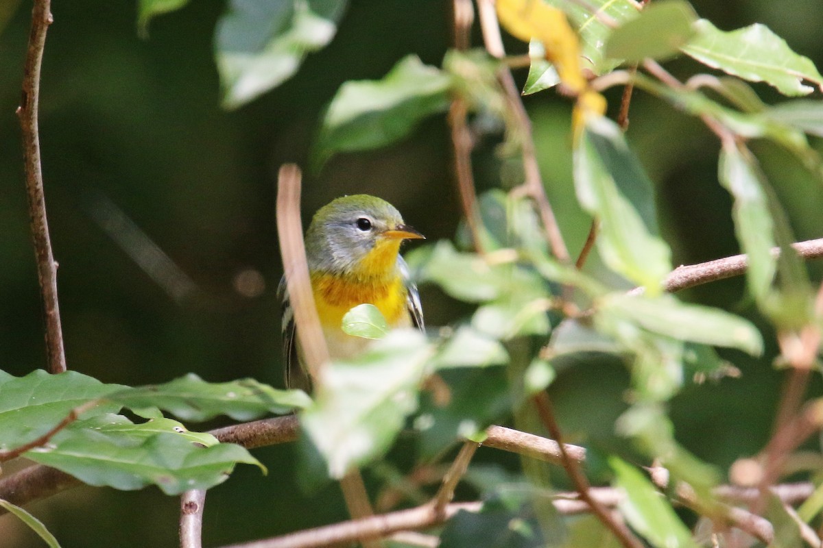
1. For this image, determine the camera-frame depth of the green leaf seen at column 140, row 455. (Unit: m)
The green leaf seen at column 140, row 455 appears at a camera distance of 0.458 metres.
